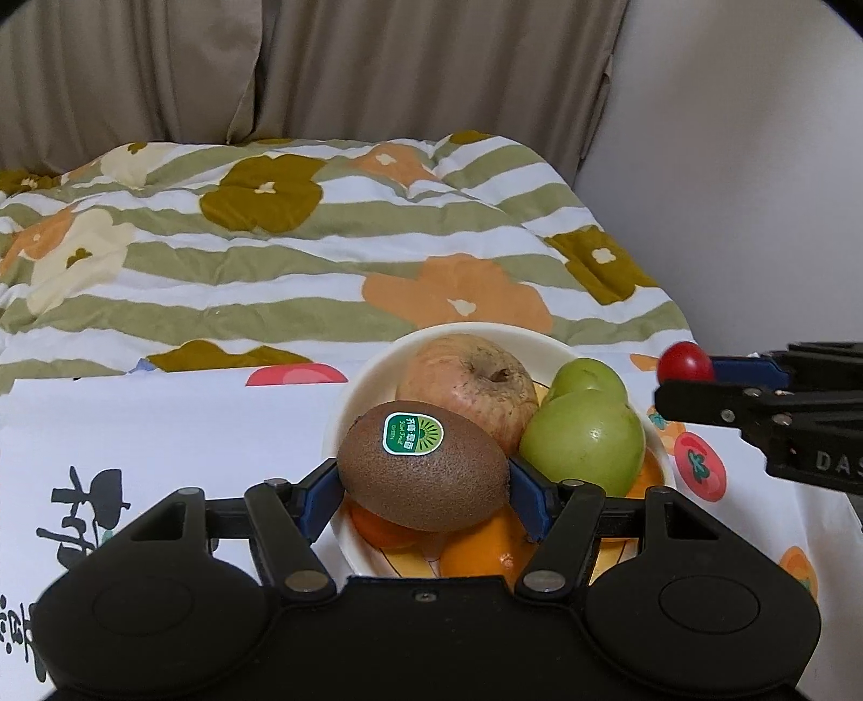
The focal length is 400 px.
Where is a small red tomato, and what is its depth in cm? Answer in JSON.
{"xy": [684, 361], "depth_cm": 15.3}
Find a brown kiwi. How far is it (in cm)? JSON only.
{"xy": [415, 463], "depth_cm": 13.4}
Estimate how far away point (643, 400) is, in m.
0.29
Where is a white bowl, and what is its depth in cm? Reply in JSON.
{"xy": [540, 354], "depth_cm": 26.3}
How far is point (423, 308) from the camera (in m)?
0.58
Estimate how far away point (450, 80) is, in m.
0.95
